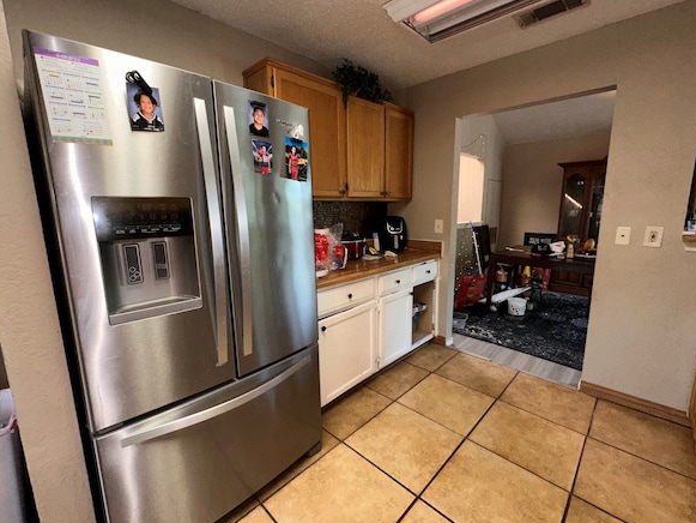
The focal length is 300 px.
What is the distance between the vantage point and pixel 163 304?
1.03 m

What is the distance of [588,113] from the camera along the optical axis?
149 inches

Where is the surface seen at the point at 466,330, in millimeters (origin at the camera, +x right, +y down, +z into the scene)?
(1265, 729, 3130)

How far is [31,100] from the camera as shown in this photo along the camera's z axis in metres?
0.83

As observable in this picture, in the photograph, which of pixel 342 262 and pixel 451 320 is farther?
pixel 451 320

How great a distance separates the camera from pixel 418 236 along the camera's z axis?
2823mm

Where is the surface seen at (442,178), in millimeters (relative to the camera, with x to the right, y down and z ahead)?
(834, -729, 2579)

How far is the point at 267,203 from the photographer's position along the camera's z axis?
123 cm

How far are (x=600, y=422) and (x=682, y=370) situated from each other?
0.58 metres

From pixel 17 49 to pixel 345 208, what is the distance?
1958mm

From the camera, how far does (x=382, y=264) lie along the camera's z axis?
7.11ft

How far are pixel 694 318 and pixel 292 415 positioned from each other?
232 centimetres

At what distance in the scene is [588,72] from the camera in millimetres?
1835

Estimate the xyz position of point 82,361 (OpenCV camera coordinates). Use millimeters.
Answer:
(-765, 289, 891)

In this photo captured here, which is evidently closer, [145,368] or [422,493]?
[145,368]

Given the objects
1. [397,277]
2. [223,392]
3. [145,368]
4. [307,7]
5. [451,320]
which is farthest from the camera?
[451,320]

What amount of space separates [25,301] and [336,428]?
154 centimetres

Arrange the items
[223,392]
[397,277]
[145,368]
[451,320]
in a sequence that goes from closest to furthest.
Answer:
[145,368] < [223,392] < [397,277] < [451,320]

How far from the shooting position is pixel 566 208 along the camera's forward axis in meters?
4.29

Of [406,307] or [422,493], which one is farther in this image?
[406,307]

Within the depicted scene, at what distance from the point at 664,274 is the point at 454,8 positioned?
76.8 inches

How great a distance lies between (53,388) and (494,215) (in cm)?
541

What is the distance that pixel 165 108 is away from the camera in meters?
0.94
